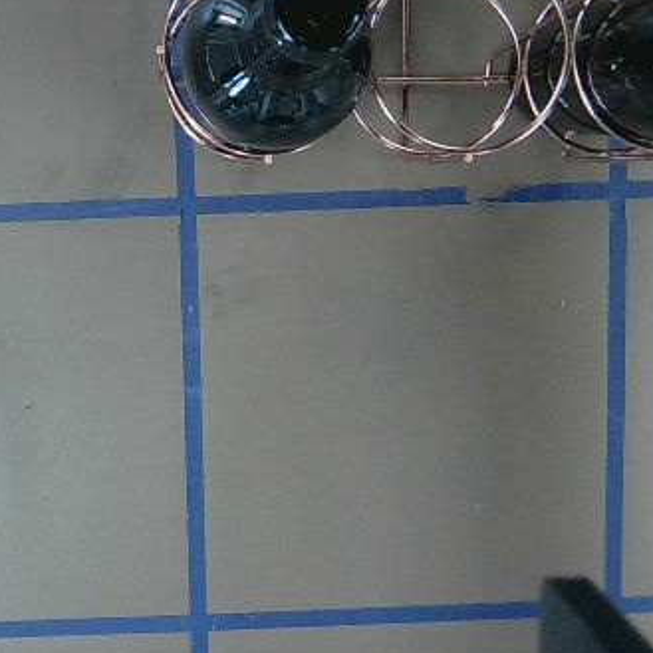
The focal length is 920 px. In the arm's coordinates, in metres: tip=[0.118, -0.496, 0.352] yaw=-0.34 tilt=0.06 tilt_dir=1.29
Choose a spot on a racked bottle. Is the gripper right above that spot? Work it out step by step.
Racked bottle: at (274, 38)
Going straight down, the gripper lands at: (212, 349)
Error right in the picture ≈ 0.013 m
Error up in the picture ≈ 0.118 m
Picture right, in the arm's axes = (cos(yaw), sin(yaw)) = (cos(-0.34), sin(-0.34)) = (0.943, -0.333)
Picture up, in the arm's axes = (-sin(yaw), cos(yaw)) = (0.333, 0.943)
Move = error right · picture right + error up · picture up = 0.013 · (0.943, -0.333) + 0.118 · (0.333, 0.943) = (0.052, 0.107) m
New position = tip + move = (0.118, -0.496) + (0.052, 0.107) = (0.170, -0.389) m
Length of the move = √(0.052² + 0.107²) = 0.119 m
Lined up (within 0.02 m)? 0.119 ≥ 0.02, so no
